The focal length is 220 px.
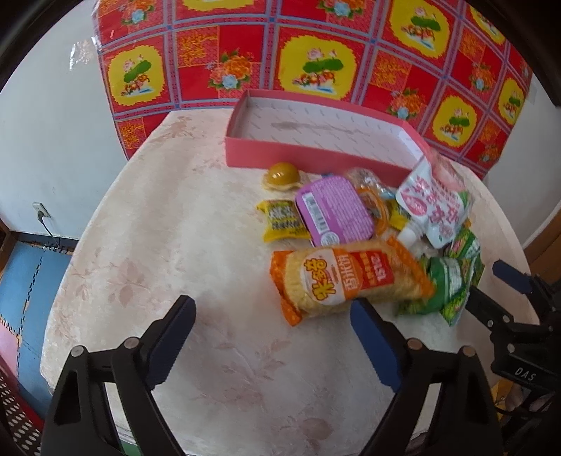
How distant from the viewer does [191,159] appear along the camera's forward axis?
208mm

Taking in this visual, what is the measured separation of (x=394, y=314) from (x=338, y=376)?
0.204 ft

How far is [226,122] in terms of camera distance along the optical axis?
264 millimetres

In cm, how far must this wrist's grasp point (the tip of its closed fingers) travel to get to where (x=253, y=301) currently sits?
1.3

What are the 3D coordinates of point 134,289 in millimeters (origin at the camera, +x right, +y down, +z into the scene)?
(-96, 36, 125)

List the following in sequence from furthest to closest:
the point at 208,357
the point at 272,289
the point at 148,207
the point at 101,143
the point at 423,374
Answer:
the point at 101,143
the point at 148,207
the point at 272,289
the point at 208,357
the point at 423,374

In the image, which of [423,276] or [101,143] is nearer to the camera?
[423,276]

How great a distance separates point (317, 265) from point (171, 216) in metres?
0.122

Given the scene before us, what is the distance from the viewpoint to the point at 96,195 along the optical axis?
0.447 metres

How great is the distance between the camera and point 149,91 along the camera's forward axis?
0.254 meters

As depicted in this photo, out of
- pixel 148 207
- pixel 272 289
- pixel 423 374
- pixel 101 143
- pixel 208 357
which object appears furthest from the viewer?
pixel 101 143

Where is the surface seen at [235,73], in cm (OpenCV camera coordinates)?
(-5.4, -24.9, 24.9)

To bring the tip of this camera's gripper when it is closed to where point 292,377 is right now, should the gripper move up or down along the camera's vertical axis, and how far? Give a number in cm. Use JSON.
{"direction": "down", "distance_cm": 4.7}

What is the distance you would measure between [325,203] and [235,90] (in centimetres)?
25.9

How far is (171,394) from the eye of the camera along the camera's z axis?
0.091 metres

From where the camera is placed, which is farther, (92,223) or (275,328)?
(92,223)

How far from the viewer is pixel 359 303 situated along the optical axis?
0.334ft

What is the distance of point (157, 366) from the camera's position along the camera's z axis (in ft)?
0.206

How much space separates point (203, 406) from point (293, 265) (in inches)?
3.98

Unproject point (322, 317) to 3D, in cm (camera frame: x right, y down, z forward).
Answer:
(3.3, 5.1, 12.9)

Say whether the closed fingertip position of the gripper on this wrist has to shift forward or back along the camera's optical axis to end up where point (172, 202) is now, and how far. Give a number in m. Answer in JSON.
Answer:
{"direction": "forward", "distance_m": 0.041}

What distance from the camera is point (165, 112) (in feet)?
0.962

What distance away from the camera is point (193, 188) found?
0.184 metres

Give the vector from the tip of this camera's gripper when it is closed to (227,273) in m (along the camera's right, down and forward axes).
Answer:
(-0.030, -0.011, 0.011)

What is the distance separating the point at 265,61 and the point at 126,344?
1.145 ft

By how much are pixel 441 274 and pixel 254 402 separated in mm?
150
